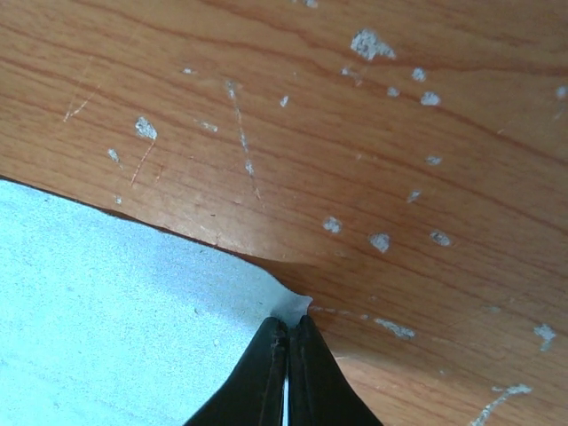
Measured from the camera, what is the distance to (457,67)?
0.227 ft

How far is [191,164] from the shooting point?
0.09 m

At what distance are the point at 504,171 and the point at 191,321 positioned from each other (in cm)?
9.0

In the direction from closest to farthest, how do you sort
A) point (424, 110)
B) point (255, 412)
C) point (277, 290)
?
point (255, 412)
point (424, 110)
point (277, 290)

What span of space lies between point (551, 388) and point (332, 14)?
4.10 inches

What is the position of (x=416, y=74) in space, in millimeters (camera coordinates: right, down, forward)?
(27, -28, 71)

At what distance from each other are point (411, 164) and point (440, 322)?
42 millimetres

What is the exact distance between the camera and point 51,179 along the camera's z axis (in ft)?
0.32

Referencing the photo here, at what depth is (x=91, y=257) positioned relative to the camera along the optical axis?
10.2cm

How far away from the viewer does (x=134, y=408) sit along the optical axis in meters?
0.12

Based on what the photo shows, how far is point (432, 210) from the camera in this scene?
7.9cm

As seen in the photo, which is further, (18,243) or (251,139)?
(18,243)

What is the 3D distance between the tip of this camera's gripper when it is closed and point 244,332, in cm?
1.3

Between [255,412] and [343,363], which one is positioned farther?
[343,363]

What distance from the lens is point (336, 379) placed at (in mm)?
61

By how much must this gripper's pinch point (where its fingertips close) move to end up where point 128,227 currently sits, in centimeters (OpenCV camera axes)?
(-4.5, -2.8, 0.1)

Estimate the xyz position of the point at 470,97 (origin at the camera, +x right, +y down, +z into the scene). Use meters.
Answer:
(0.038, -0.023, 0.070)

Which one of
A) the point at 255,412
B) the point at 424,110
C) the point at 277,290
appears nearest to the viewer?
the point at 255,412

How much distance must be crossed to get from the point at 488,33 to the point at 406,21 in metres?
0.02

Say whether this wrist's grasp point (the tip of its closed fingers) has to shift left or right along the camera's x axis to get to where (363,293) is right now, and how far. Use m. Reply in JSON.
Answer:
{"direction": "right", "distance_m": 0.019}

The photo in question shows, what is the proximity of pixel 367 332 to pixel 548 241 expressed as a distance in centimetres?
4.7

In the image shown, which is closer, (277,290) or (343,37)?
(343,37)

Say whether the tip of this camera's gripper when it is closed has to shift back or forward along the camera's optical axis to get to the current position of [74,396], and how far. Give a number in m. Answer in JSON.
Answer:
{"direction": "forward", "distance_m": 0.028}

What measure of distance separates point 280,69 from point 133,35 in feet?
0.12

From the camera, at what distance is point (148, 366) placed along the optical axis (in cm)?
11.1

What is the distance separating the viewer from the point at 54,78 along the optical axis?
0.286ft

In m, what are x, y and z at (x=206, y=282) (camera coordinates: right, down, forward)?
(-0.022, 0.020, 0.097)
